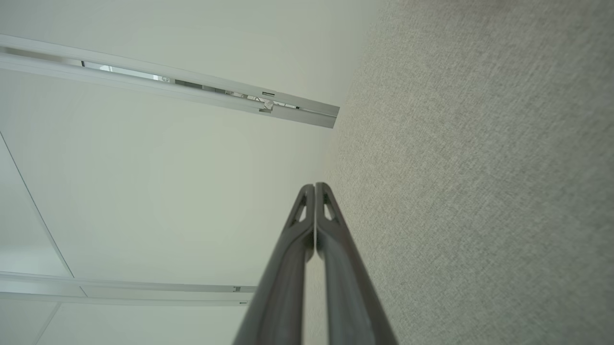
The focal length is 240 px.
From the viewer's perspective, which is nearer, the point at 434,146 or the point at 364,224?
the point at 434,146

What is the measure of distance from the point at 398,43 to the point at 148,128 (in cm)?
75.0

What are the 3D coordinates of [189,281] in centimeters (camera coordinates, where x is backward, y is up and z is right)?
(-116.7, -55.2, -57.8)

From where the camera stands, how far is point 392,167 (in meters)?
0.226

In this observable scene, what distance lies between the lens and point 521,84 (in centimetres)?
12.9

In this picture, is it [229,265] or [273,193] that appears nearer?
[273,193]

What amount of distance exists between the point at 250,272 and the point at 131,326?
0.576 meters

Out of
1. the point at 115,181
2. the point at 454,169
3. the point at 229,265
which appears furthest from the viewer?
the point at 229,265

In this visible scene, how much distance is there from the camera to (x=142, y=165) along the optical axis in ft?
2.598

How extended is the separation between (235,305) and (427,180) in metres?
1.277

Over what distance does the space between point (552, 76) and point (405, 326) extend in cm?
19.1

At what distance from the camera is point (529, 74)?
125 millimetres

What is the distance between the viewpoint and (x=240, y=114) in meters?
0.726

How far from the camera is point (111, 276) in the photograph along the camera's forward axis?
1.076 m

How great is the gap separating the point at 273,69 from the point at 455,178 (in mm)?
610

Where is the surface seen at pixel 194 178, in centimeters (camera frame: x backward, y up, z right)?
(-84.0, -2.5, -39.8)

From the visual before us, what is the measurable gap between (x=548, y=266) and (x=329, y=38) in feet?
2.163

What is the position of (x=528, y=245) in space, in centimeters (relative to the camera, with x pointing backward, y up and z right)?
(-11.7, -3.8, 11.4)

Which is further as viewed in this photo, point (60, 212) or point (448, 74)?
point (60, 212)

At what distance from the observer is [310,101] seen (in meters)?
0.721

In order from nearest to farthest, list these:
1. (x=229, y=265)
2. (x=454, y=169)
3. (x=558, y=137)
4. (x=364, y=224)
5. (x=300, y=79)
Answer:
(x=558, y=137)
(x=454, y=169)
(x=364, y=224)
(x=300, y=79)
(x=229, y=265)

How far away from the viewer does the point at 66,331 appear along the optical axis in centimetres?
98.6

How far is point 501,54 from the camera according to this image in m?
0.142
